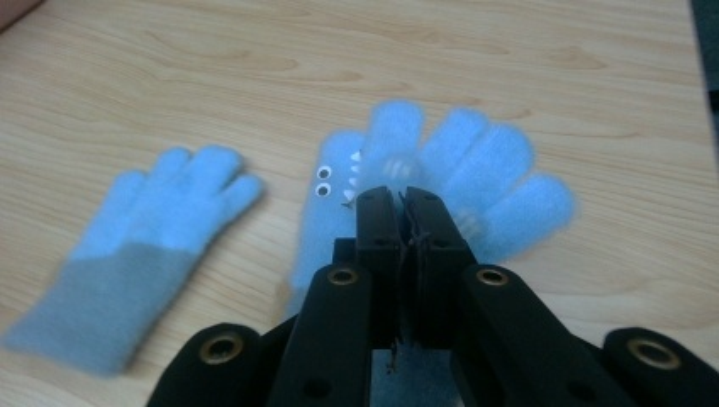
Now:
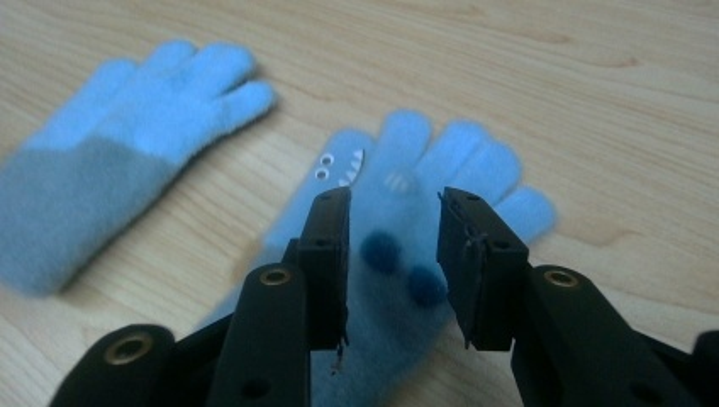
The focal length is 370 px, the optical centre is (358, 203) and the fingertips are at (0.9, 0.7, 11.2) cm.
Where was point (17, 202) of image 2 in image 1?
[81, 306]
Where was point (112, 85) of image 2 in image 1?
[130, 195]
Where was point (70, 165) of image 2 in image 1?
[114, 268]
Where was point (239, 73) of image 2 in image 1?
[230, 170]
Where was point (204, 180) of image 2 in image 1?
[219, 261]
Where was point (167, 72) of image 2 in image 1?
[172, 177]
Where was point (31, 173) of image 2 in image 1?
[85, 281]
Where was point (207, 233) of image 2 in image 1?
[230, 302]
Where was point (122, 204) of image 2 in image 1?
[161, 292]
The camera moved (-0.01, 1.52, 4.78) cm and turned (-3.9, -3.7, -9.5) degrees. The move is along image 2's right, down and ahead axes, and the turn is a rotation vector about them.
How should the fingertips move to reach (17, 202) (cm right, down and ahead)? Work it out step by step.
In image 1: (81, 306)
Lens distortion: small
Corrected for the turn = (81, 306) rotated by (3.9, 3.7, 9.5) degrees = (109, 233)
Disparity in x = 109 - 17 = 92 px
Pixels from centre = 109 - 358 = -249 px
Depth = (focal length * move right - pixels from centre * move ahead) / disparity = (370 * (-0.01) - (-249) * 4.78) / 92 = (-3.7 - (-1190.22)) / 92 = 1186.52 / 92 = 12.9 cm
Right of the camera = (x - centre x) * depth / focal length = (17 - 358) * 12.9 / 370 = -11.9 cm
Down from the camera = (y - centre y) * depth / focal length = (202 - 203) * 12.9 / 370 = 0.0 cm
Offset = (right, down, depth) - fingertips = (-11.9, 0.0, 12.9) - (0.9, 0.7, 11.2) = (-12.8, -0.7, 1.7) cm
Between the fingers? no
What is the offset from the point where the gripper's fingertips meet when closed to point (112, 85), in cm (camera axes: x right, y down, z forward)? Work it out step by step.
In image 1: (130, 195)
Lens distortion: small
Corrected for the turn = (130, 195) rotated by (3.9, 3.7, 9.5) degrees = (166, 136)
Disparity in x = 166 - 112 = 54 px
Pixels from centre = 166 - 358 = -192 px
Depth = (focal length * move right - pixels from centre * move ahead) / disparity = (370 * (-0.01) - (-192) * 4.78) / 54 = (-3.7 - (-917.76)) / 54 = 914.06 / 54 = 16.9 cm
Right of the camera: about -11.4 cm
Down from the camera: about -5.4 cm
Offset = (right, down, depth) - fingertips = (-11.4, -5.4, 16.9) - (0.9, 0.7, 11.2) = (-12.3, -6.1, 5.7) cm
Between the fingers? no
